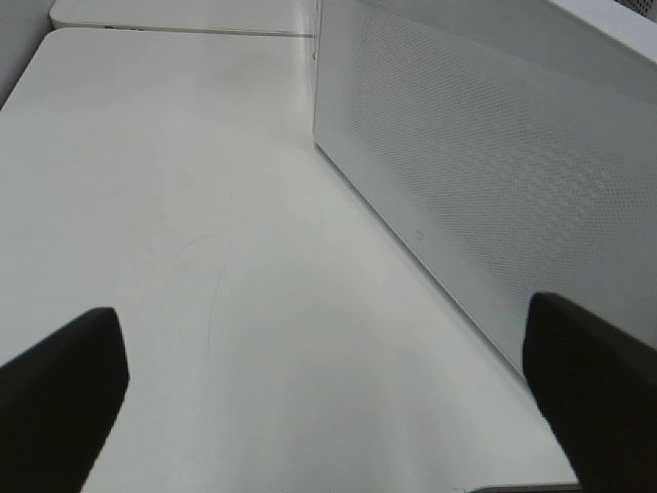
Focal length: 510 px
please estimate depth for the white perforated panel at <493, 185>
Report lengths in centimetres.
about 33.5 centimetres
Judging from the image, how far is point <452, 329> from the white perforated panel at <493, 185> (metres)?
about 0.138 metres
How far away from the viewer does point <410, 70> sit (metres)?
about 0.365 metres
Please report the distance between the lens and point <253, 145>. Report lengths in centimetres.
about 54.7 centimetres
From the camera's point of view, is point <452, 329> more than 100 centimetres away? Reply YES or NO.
NO
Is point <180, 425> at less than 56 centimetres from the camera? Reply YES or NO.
YES
